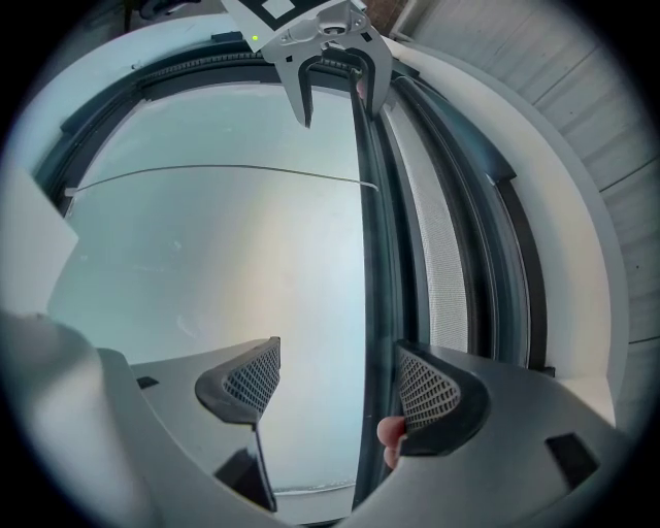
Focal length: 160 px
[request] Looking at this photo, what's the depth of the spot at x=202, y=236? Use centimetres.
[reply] approx. 17.6cm
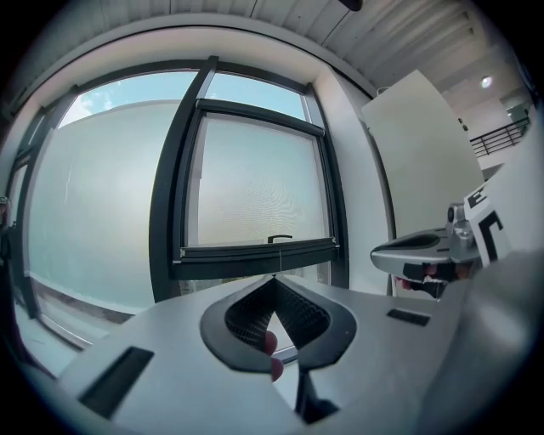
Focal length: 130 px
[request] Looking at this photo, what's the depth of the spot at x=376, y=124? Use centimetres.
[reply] approx. 47.7cm
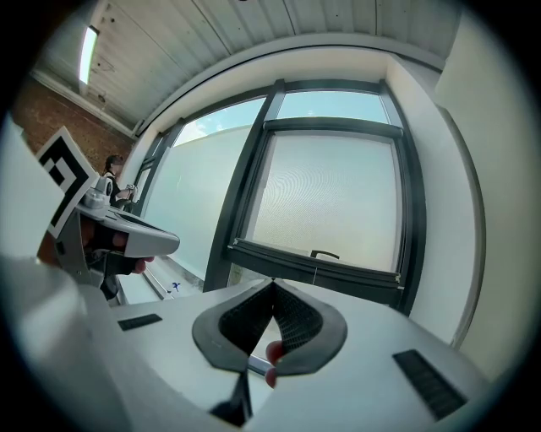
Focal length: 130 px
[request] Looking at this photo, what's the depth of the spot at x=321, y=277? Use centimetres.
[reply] approx. 47.9cm
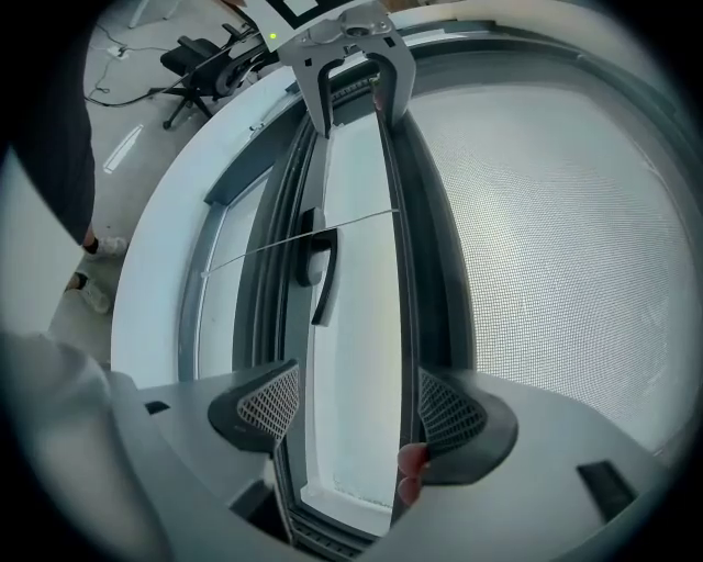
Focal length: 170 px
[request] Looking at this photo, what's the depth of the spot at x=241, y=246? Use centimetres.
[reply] approx. 51.0cm
